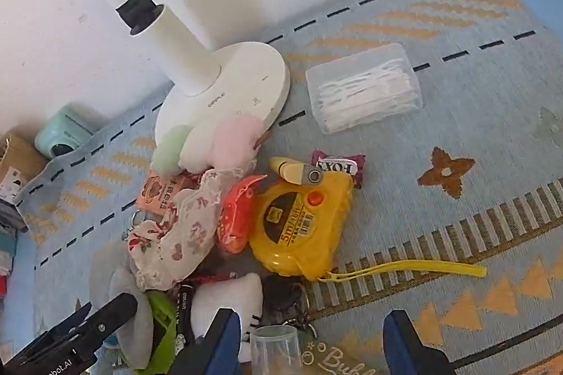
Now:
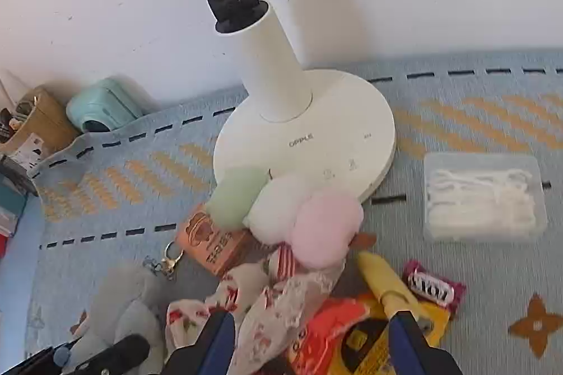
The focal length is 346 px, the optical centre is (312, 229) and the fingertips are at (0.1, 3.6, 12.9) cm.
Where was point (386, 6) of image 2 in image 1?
out of view
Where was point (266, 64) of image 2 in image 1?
[177, 52]
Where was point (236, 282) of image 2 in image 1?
[176, 202]
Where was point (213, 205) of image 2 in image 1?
[155, 161]
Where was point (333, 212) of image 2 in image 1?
[238, 127]
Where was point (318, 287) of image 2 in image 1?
[231, 174]
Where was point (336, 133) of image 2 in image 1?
[241, 85]
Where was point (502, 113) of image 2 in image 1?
[375, 28]
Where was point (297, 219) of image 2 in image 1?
[214, 143]
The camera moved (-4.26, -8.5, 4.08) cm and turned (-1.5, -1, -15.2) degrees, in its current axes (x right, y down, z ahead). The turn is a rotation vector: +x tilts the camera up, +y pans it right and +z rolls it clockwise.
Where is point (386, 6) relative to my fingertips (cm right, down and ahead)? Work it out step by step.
Match in image 1: out of view, so can't triangulate
Estimated depth ≈ 25.0 cm
Right of the camera ≈ 6.4 cm
Down from the camera ≈ -19.3 cm
From the fingertips = (right, down, depth) - fingertips = (6.4, -19.3, 25.0) - (0.1, 3.6, 12.9) = (6.3, -22.9, 12.1) cm
Is that point where the fingertips would close? no
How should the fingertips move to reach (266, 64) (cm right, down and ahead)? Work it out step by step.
Match in image 1: (177, 52)
Lens distortion: too large to triangulate
Estimated depth ≈ 23.2 cm
Right of the camera ≈ -3.4 cm
Down from the camera ≈ -12.1 cm
From the fingertips = (right, down, depth) - fingertips = (-3.4, -12.1, 23.2) - (0.1, 3.6, 12.9) = (-3.5, -15.7, 10.3) cm
Is that point where the fingertips would close? no
